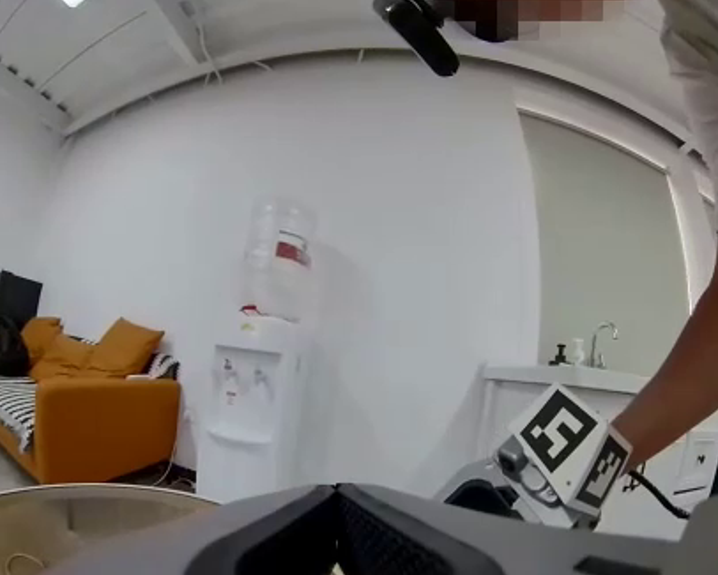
Next, the distance between the point at (234, 128) and the point at (328, 324). Give it in centimeters. Write numbers in words.
=> One hundred forty-seven centimetres.
distance camera the point at (195, 289)
Give it in centimeters. Write numbers in words.
=> One hundred twenty-six centimetres.
what is distance of the point at (234, 128) to the camera
Give it in centimeters. Write numbers in words.
=> One hundred fifty-nine centimetres.
please estimate depth for the point at (221, 356)
Give it in centimeters. Write numbers in words.
=> Eighty-one centimetres.
the depth at the point at (331, 335)? Give it in centimeters. Write numbers in words.
=> One hundred fourteen centimetres.
